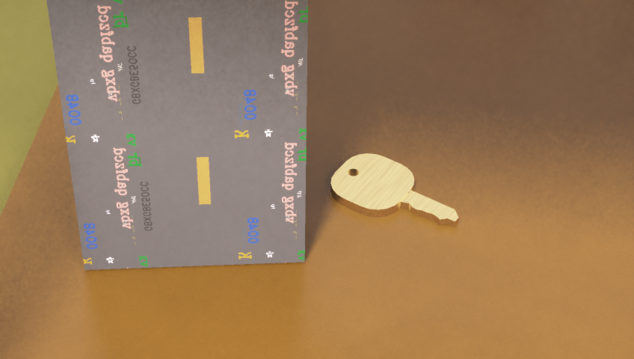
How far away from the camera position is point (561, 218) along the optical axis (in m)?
0.479

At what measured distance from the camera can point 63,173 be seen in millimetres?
492

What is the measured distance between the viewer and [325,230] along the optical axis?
0.472m

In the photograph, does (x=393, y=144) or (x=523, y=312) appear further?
(x=393, y=144)

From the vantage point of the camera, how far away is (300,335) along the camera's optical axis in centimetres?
43.6

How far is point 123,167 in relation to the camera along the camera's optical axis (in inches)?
16.79

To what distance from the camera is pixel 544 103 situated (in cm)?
52.6

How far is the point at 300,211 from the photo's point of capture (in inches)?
17.47

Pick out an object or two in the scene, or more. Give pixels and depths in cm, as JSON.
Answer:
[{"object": "key", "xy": [383, 190], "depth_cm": 48.2}]

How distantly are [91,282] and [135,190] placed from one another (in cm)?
4.0

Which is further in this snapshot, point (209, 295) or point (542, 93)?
point (542, 93)

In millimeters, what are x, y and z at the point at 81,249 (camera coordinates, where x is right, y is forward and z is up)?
(-80, 464, -24)

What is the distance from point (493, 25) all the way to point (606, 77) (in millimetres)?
54

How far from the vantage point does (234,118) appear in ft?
1.365

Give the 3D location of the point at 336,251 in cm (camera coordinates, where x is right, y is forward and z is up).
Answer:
(0.7, 46.5, -2.5)

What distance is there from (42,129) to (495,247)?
0.572 ft

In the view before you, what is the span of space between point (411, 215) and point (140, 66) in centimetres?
12.4

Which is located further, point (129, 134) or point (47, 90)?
point (47, 90)
